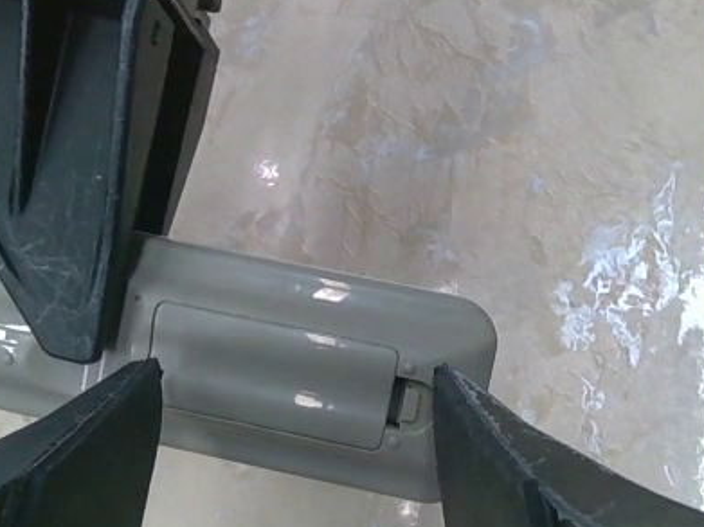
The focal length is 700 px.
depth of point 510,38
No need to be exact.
13 inches
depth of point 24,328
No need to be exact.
6 inches
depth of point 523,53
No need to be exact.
13 inches
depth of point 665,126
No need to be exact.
12 inches
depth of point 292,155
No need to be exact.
14 inches
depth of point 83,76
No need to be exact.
6 inches
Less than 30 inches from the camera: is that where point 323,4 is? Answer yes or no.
yes
